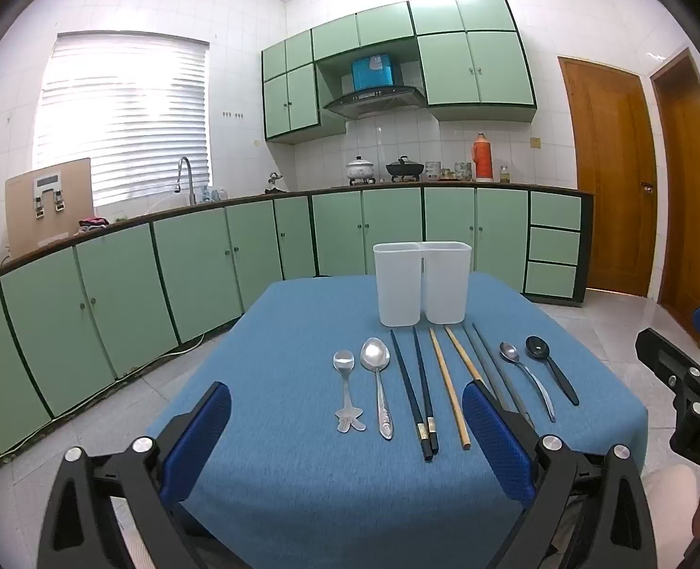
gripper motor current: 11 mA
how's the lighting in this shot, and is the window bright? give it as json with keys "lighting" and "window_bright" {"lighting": "well lit", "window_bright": true}
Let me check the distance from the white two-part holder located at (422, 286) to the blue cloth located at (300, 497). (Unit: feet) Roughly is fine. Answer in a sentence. Between the white two-part holder located at (422, 286) and the blue cloth located at (300, 497), the distance is 1 ft.
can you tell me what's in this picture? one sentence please it's a kitchen with green cabinets, where spoons and chopsticks are laid out in front of a white two-part holder on a blue-covered table.
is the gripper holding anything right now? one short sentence no, the gripper is open and isn't holding anything.
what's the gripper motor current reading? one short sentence the gripper motor current is 11 mA.
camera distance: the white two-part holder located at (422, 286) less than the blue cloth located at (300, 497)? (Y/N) N.
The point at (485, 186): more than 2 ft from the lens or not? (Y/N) Y.
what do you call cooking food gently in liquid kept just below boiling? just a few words simmering
